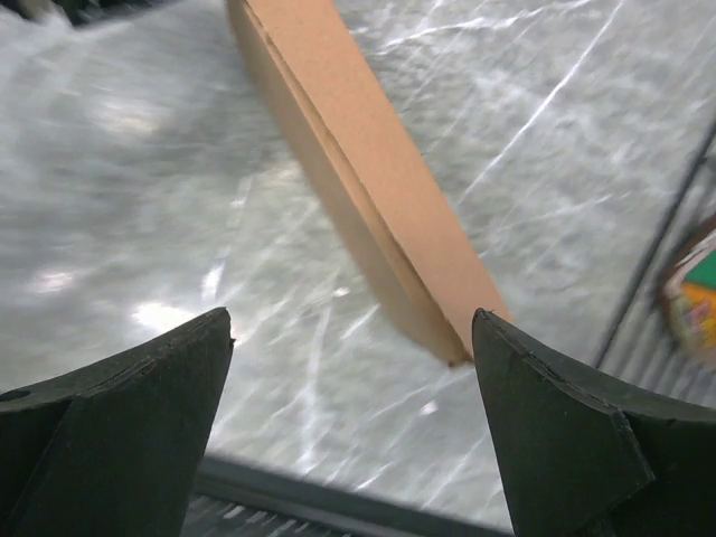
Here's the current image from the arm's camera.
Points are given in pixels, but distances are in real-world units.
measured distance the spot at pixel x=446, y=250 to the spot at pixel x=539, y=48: 9.2 in
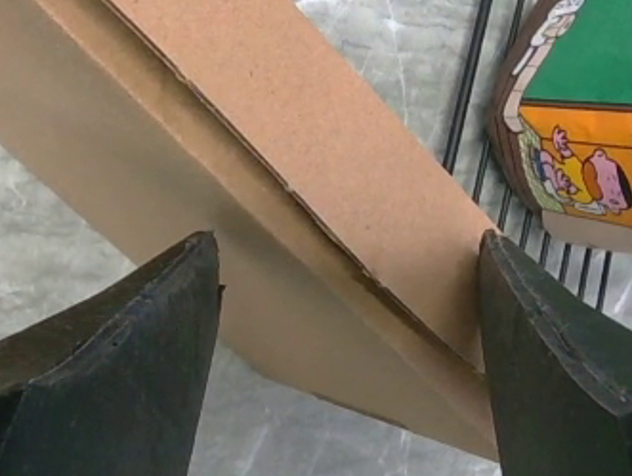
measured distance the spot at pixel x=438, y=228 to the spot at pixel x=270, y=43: 1.9 in
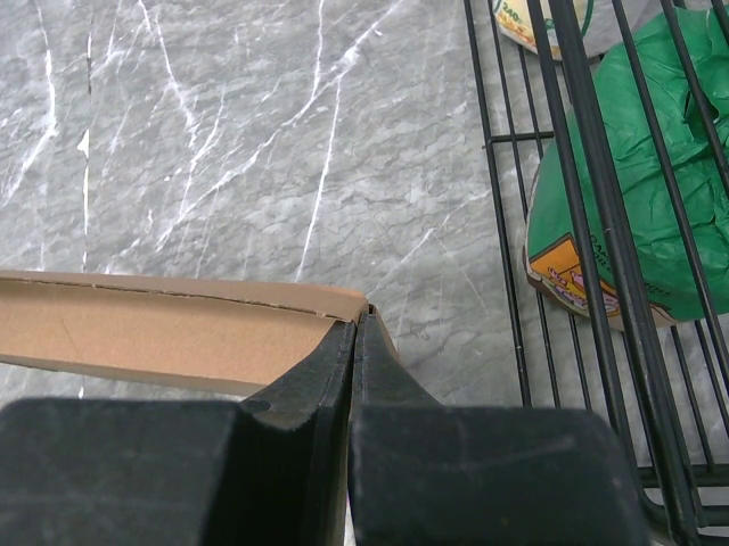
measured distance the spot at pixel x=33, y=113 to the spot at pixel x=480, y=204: 15.4 in
